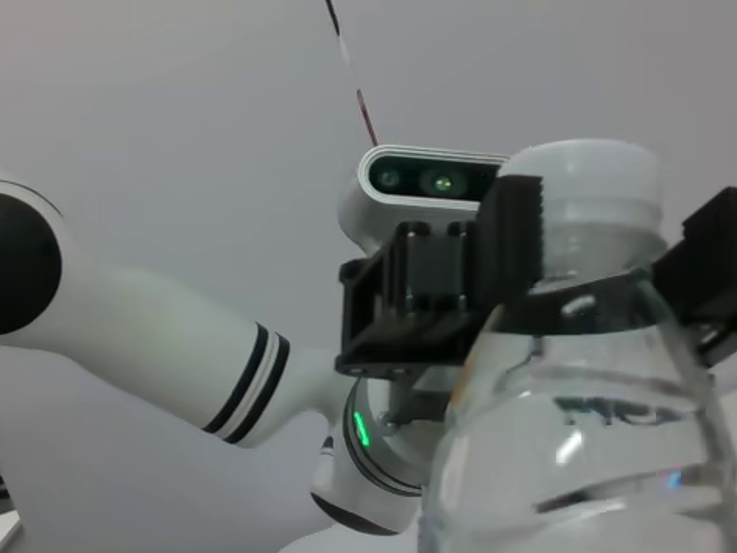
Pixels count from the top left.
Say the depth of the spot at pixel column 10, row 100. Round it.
77 centimeters
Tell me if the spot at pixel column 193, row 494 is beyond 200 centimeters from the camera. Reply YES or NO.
NO
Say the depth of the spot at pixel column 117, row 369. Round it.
45 centimeters
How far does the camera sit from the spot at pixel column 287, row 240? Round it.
80 centimeters
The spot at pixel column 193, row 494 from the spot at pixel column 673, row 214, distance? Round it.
48 centimeters
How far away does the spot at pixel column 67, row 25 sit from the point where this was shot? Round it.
76 centimeters
